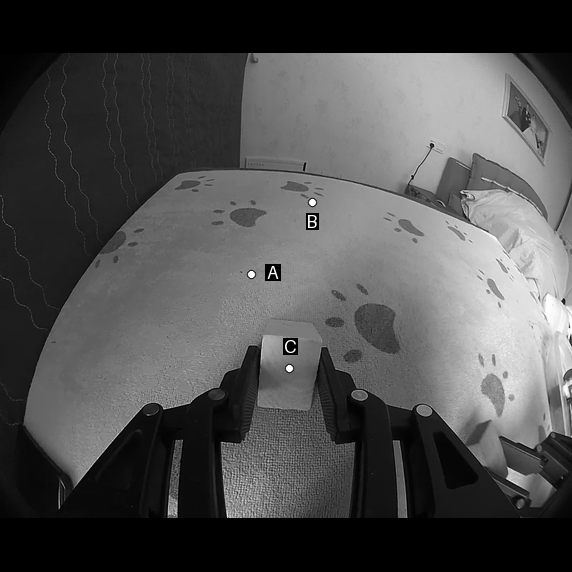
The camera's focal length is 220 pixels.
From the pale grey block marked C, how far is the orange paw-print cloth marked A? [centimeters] 8.8
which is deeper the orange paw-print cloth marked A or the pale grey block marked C orange paw-print cloth
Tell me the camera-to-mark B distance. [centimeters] 26.7
